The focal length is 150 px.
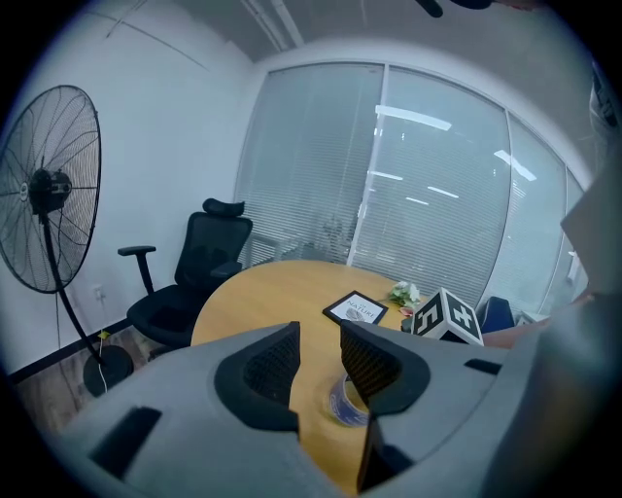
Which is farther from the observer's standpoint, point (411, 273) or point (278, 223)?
point (278, 223)

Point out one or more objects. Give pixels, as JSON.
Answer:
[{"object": "roll", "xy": [343, 401]}]

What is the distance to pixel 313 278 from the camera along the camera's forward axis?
0.648 m

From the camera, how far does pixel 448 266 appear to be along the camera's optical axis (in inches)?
29.81

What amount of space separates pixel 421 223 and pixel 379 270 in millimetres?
399

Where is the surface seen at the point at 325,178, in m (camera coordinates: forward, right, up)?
(0.913, 0.075, 0.468)

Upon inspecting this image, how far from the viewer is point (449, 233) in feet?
2.389

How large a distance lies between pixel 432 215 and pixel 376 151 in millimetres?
529

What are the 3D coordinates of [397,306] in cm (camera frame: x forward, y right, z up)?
(52.7, 34.1, -23.4)

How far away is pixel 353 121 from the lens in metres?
0.782

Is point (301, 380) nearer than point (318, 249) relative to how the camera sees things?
Yes

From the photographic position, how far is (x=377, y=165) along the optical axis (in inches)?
31.33

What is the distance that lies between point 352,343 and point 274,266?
0.634 meters

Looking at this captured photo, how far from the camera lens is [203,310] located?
31.7 cm

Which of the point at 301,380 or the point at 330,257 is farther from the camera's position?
the point at 330,257

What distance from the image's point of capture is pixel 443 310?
4.86 inches

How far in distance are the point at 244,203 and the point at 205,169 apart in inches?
17.50

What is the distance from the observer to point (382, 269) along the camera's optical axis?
35.25 inches
